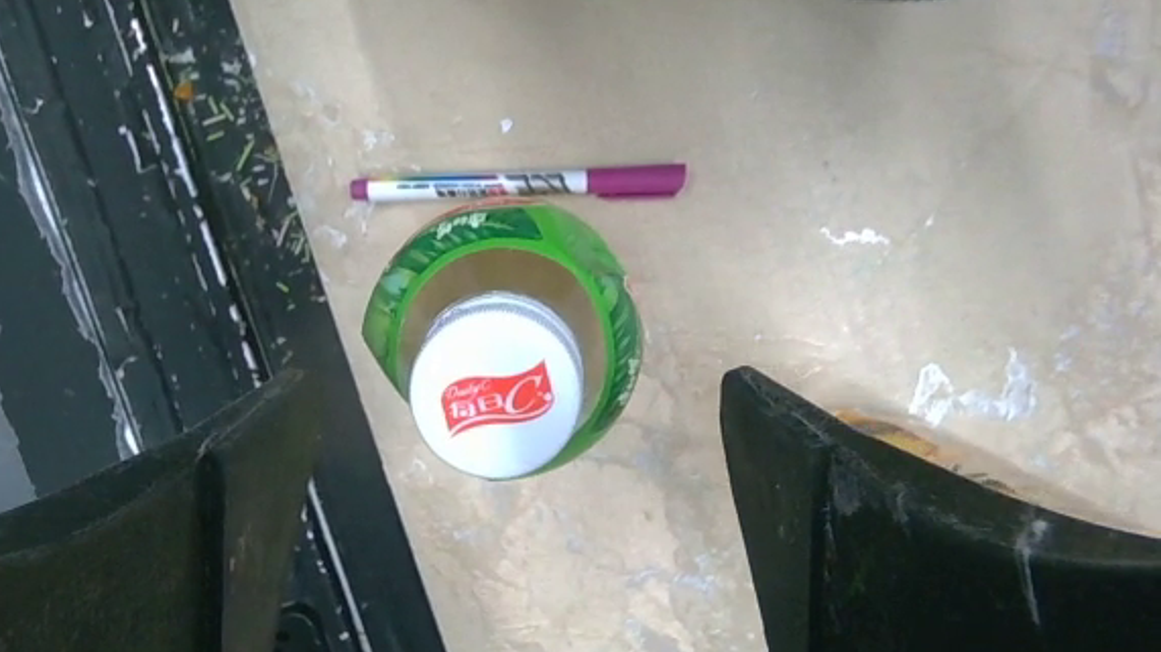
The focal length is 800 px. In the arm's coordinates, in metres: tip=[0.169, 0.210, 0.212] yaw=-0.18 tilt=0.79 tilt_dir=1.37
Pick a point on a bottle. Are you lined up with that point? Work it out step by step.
Bottle: pixel (503, 326)
Spot straight below the gripper: (517, 381)
Gap right in the image ≈ -0.002 m
Gap up in the image ≈ 0.013 m
Image right, in the arm's axes = (cos(yaw), sin(yaw)) = (cos(-0.18), sin(-0.18)) = (0.984, -0.179)
Image up, in the arm's axes = (-sin(yaw), cos(yaw)) = (0.179, 0.984)
Move = gap right · image right + gap up · image up = -0.002 · (0.984, -0.179) + 0.013 · (0.179, 0.984) = (0.000, 0.013) m
Goal = tip + move = (0.169, 0.210) + (0.000, 0.013) = (0.169, 0.223) m
Length of the move = √(0.000² + 0.013²) = 0.013 m
Lined up (within 0.02 m)? 0.013 < 0.02, so yes
